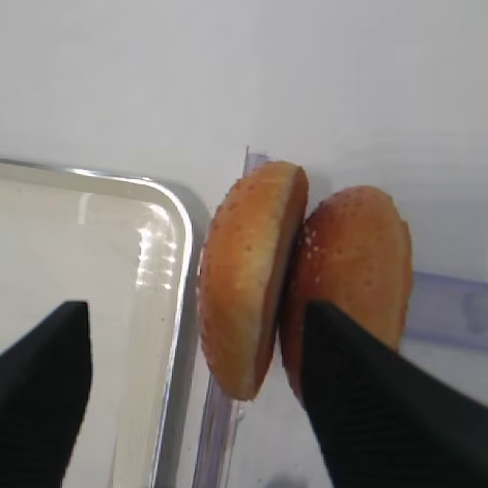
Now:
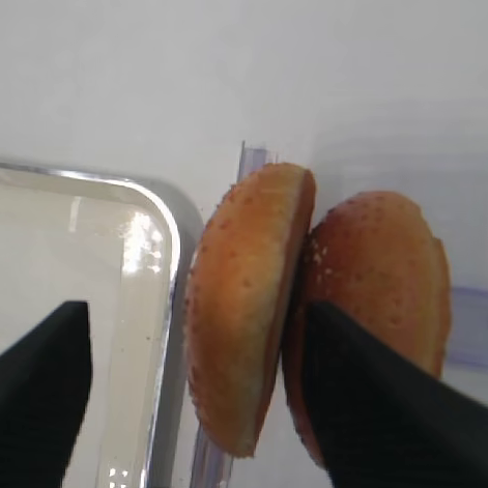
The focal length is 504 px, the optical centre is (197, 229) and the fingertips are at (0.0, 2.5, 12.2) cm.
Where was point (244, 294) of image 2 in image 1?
[247, 258]
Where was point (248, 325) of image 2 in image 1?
[249, 282]
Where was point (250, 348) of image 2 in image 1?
[250, 300]
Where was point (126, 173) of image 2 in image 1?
[143, 173]
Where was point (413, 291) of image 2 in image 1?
[382, 261]
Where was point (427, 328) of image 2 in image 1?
[393, 289]
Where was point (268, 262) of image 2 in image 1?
[266, 233]
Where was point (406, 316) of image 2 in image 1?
[376, 279]
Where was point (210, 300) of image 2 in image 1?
[219, 264]
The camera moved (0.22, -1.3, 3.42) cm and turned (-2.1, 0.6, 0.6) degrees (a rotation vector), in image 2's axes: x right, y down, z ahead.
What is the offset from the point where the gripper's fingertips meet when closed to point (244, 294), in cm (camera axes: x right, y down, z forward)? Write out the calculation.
In image 1: (247, 258)
Lens distortion: small
With the camera's turn undone = (247, 258) rotated by (2.1, -0.6, -0.6) degrees = (242, 239)
Parallax in y = 239 - 294 = -55 px
Pixels from centre = 239 - 229 = 10 px
Depth = (focal length × move down - pixels from centre × move ahead) / parallax = (504 × (-1.3) - 10 × 3.42) / (-55) = (-655.2 - 34.2) / (-55) = -689.4 / (-55) = 12.5 cm
Right of the camera = (x - centre x) × depth / focal length = (244 - 197) × 12.5 / 504 = 1.2 cm
Down from the camera = (y - centre y) × depth / focal length = (294 - 229) × 12.5 / 504 = 1.6 cm
From the fingertips = (right, down, depth) - fingertips = (1.2, 1.6, 12.5) - (0.0, 2.5, 12.2) = (1.2, -0.9, 0.3) cm
If I closed now, would that point be between the fingertips? maybe
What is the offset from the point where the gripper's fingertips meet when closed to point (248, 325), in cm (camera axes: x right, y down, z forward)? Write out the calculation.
In image 1: (249, 282)
Lens distortion: small
With the camera's turn undone = (249, 282) rotated by (2.1, -0.6, -0.6) degrees = (244, 263)
Parallax in y = 263 - 325 = -62 px
Pixels from centre = 263 - 229 = 34 px
Depth = (focal length × move down - pixels from centre × move ahead) / parallax = (504 × (-1.3) - 34 × 3.42) / (-62) = (-655.2 - 116.28) / (-62) = -771.48 / (-62) = 12.4 cm
Right of the camera = (x - centre x) × depth / focal length = (248 - 197) × 12.4 / 504 = 1.3 cm
Down from the camera = (y - centre y) × depth / focal length = (325 - 229) × 12.4 / 504 = 2.4 cm
From the fingertips = (right, down, depth) - fingertips = (1.3, 2.4, 12.4) - (0.0, 2.5, 12.2) = (1.3, -0.1, 0.2) cm
If I closed now, would that point be between the fingertips? yes
